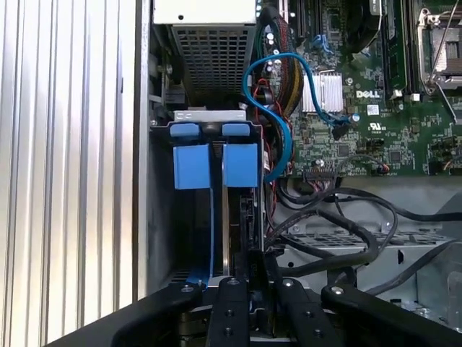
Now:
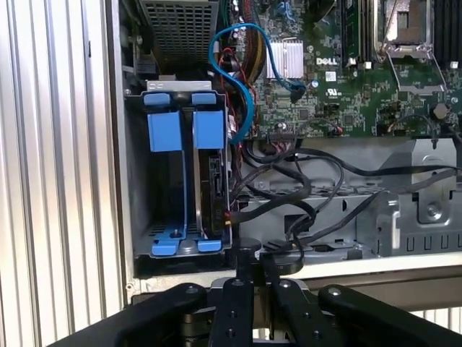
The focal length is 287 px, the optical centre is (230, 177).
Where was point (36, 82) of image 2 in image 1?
[68, 117]
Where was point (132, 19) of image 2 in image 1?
[163, 48]
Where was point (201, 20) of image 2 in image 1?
[236, 48]
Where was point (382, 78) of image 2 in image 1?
[432, 111]
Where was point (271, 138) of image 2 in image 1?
[308, 176]
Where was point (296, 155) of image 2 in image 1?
[336, 195]
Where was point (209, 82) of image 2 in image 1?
[243, 112]
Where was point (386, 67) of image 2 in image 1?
[437, 99]
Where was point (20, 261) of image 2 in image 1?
[33, 304]
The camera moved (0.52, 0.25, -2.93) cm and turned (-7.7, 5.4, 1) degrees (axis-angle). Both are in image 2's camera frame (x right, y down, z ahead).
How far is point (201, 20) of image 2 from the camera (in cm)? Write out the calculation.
In image 1: (236, 48)
Lens distortion: small
Without the rotation = (236, 48) rotated by (7.7, -5.4, -1) degrees = (206, -2)
Shift in y = -2 - 20 = -22 px
Pixels from centre = -2 - 177 = -179 px
Depth = (focal length * move down - pixels from centre * move ahead) / shift = (287 * 0.25 - (-179) * (-2.93)) / (-22) = (71.75 - 524.47) / (-22) = -452.72 / (-22) = 20.6 cm
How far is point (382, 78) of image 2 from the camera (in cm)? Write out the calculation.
In image 1: (432, 111)
Lens distortion: small
Without the rotation = (432, 111) rotated by (7.7, -5.4, -1) degrees = (400, 71)
Shift in x = 400 - 382 = 18 px
Pixels from centre = 400 - 230 = 170 px
Depth = (focal length * move right - pixels from centre * move ahead) / shift = (287 * 0.52 - 170 * (-2.93)) / 18 = (149.24 - (-498.1)) / 18 = 647.34 / 18 = 36.0 cm
